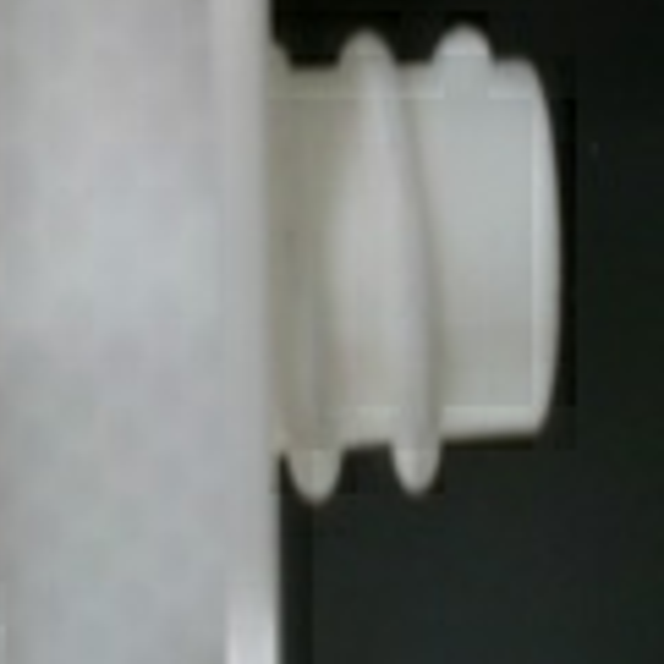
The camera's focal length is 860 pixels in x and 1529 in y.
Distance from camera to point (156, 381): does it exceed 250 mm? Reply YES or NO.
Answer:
NO
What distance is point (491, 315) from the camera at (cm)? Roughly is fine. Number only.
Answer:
10
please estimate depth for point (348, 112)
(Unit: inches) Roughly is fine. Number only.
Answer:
4
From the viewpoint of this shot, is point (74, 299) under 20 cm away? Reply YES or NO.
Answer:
YES
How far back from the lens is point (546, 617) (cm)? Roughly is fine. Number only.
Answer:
13
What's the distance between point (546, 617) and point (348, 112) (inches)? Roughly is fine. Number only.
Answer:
2
